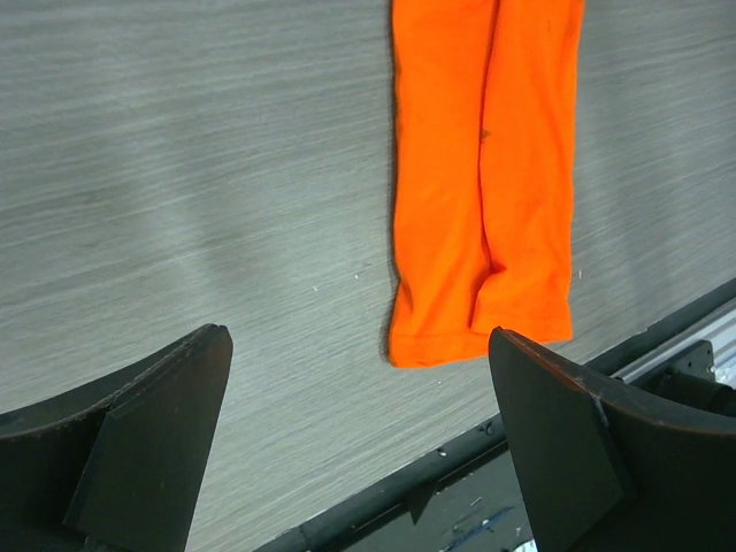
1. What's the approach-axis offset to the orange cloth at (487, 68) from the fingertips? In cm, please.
29.5 cm more.
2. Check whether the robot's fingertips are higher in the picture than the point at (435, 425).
Yes.
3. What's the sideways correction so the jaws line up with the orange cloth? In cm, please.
About 10.5 cm to the right, I think.
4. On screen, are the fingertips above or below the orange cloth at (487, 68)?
The fingertips appear below the orange cloth at (487, 68) in the picture.
